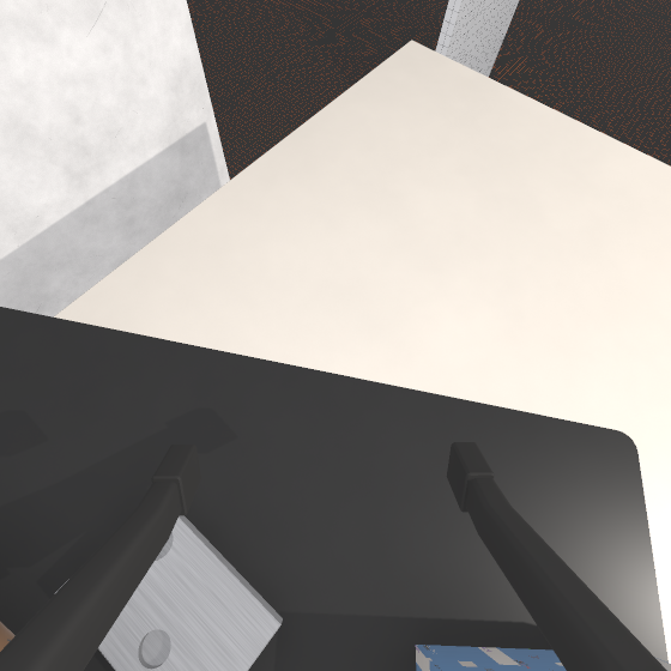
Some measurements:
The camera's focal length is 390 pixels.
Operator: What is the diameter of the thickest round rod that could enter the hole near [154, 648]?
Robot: 1.3 cm
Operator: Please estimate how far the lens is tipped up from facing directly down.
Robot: 25 degrees
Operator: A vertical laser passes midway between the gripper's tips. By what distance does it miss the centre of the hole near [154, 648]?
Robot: 9.1 cm
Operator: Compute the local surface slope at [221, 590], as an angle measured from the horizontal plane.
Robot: 0 degrees
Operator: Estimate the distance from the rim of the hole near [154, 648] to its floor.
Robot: 0.4 cm
